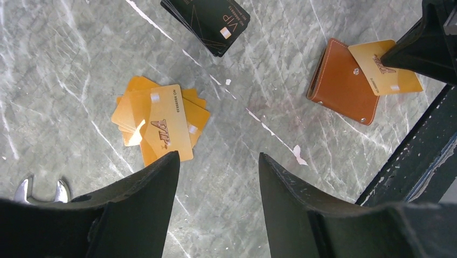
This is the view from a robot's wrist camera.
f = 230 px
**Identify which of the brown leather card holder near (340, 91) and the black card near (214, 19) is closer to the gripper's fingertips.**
black card

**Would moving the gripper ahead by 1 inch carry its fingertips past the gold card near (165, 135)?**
No

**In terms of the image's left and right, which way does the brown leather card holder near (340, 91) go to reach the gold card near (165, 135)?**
left

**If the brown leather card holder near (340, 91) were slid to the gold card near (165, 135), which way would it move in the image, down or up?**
down

